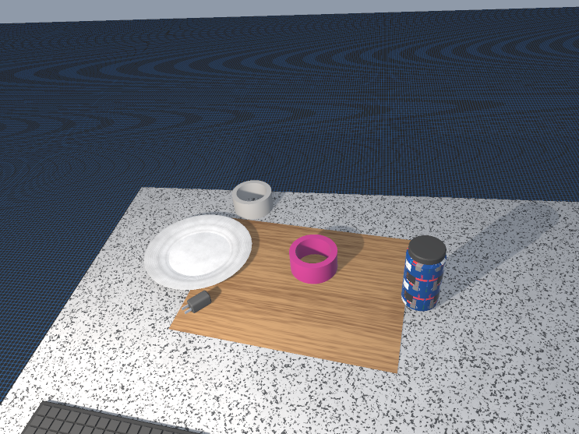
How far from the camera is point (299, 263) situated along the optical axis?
979mm

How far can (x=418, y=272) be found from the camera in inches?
33.62

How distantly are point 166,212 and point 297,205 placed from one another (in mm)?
340

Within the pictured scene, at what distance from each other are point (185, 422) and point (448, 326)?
504 mm

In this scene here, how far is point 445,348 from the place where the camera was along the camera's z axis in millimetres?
857

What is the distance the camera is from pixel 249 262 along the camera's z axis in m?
1.059

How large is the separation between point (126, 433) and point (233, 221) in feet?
1.734

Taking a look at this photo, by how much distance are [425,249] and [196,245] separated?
1.743 feet

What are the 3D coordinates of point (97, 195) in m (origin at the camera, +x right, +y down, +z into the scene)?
(-1.126, -0.127, 2.763)

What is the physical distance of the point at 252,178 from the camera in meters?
2.779

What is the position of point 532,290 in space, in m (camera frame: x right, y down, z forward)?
(0.485, 0.146, 0.944)

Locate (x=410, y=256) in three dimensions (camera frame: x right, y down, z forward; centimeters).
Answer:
(22.0, 7.2, 86.0)

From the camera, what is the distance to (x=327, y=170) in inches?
109.60

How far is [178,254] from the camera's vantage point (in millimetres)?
1092

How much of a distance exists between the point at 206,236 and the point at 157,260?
0.423ft

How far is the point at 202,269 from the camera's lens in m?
1.048

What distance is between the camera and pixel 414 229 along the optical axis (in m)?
1.106

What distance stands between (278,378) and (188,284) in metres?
0.293

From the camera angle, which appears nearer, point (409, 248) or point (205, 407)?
point (205, 407)
